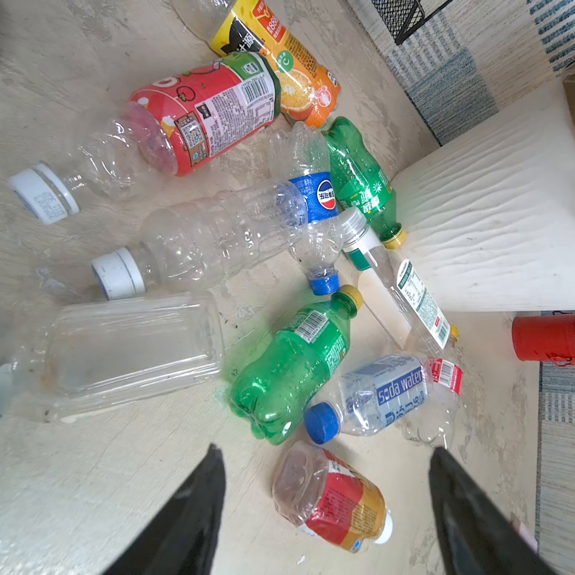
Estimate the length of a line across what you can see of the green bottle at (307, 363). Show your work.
Actual size ≈ 5.8 cm
Edge pixels: (273, 340), (329, 378)
Size in pixels = √((329 − 273)² + (378 − 340)²) = 68 px
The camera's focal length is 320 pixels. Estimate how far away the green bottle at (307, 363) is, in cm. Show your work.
Distance = focal length × actual size / size in pixels = 320 × 5.8 / 68 = 27.3 cm
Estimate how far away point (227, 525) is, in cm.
26.3
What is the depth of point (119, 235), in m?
0.24
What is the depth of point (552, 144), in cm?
28.8
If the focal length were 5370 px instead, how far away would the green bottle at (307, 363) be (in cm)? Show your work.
Distance = focal length × actual size / size in pixels = 5370 × 5.8 / 68 = 458.0 cm
